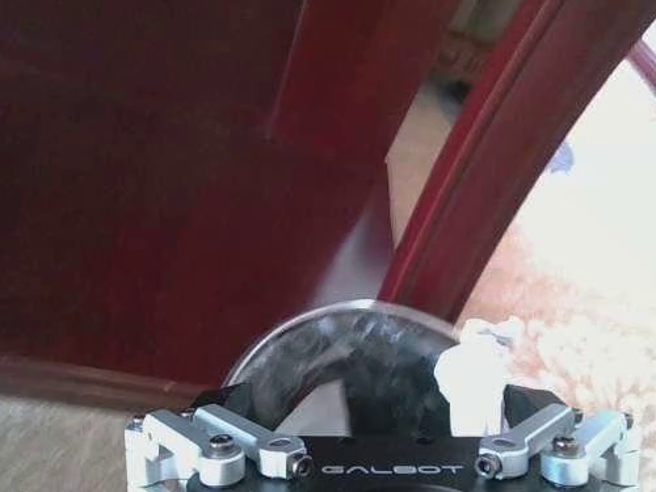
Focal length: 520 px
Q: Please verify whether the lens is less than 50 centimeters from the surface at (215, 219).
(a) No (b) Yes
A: (a)
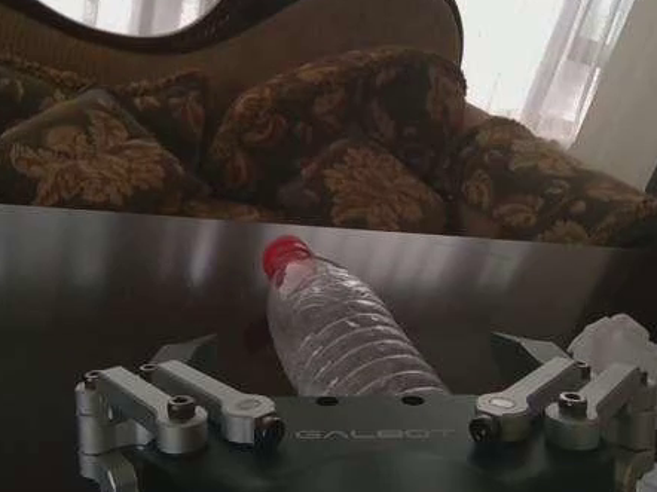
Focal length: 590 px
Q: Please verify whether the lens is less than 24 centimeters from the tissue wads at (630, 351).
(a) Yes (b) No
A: (b)
